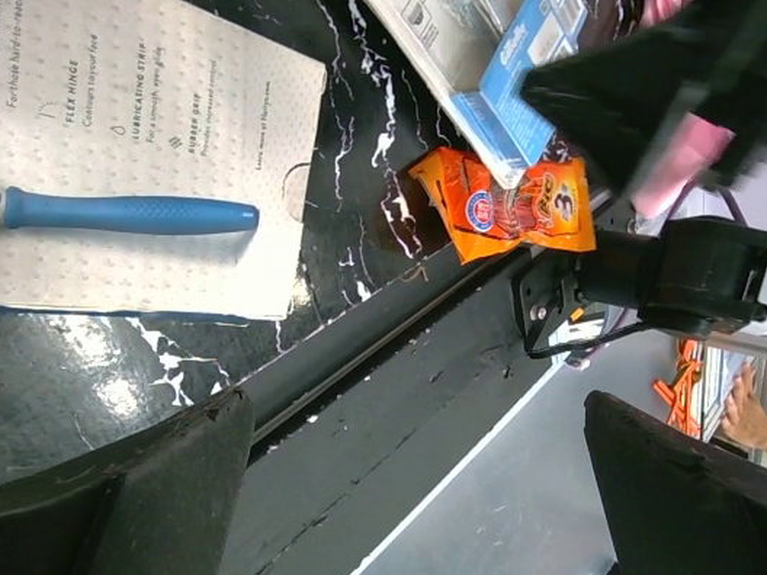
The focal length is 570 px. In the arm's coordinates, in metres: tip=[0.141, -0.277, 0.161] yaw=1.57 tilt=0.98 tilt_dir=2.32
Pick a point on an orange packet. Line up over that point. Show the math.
Orange packet: pixel (487, 217)
Going straight down, the gripper lands at: (199, 320)
Error right in the image ~ 0.194 m
Error up in the image ~ 0.034 m
Image right, in the arm's axes = (cos(yaw), sin(yaw)) = (cos(1.57), sin(1.57)) = (0.001, 1.000)
Image up, in the arm's axes = (-sin(yaw), cos(yaw)) = (-1.000, 0.001)
Move = error right * image right + error up * image up = 0.194 * (0.001, 1.000) + 0.034 * (-1.000, 0.001) = (-0.034, 0.194) m
New position = tip + move = (0.141, -0.277) + (-0.034, 0.194) = (0.107, -0.083) m
Distance to move = sqrt((-0.034)**2 + 0.194**2) = 0.197 m
Lined up before the move (within 0.02 m)? 0.197 >= 0.02, so no
